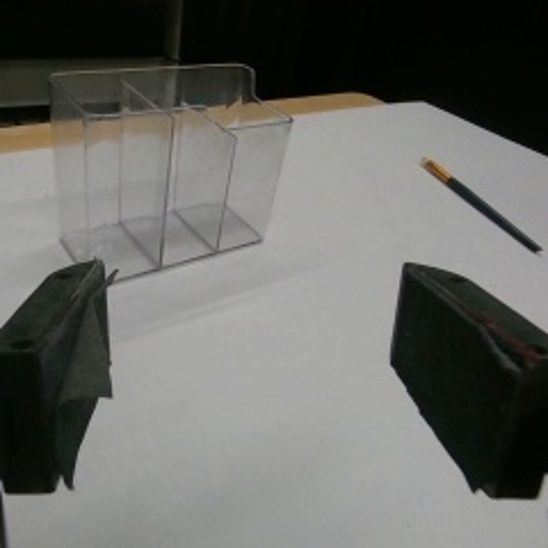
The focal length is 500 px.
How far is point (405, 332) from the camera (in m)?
0.096
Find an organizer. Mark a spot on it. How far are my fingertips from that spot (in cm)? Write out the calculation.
Where the fingertips would meet: at (246, 307), depth ≈ 11.4 cm
Organizer: at (172, 142), depth ≈ 24.2 cm
Ahead = object depth - fingertip depth = 24.2 - 11.4 = 12.8 cm
Right of the fingertips ≈ -2.5 cm
Down from the fingertips ≈ -7.2 cm
Total distance = √(ahead² + right² + down²) = √(12.8² + (-2.5)² + (-7.2)²) = 14.9 cm
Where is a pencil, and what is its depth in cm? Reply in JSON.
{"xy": [432, 167], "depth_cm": 47.5}
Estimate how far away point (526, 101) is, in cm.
93.3
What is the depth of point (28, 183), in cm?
36.7
